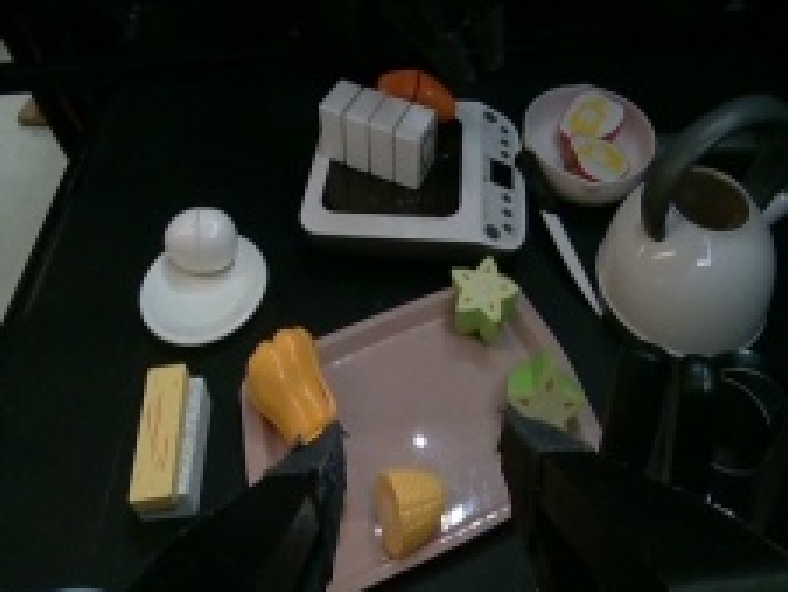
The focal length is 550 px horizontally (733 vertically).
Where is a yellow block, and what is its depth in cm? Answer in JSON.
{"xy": [159, 453], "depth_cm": 34.5}
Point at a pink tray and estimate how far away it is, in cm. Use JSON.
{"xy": [411, 390], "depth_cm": 39.9}
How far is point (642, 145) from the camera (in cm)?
49.1
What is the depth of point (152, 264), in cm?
48.3
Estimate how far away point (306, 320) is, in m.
0.44
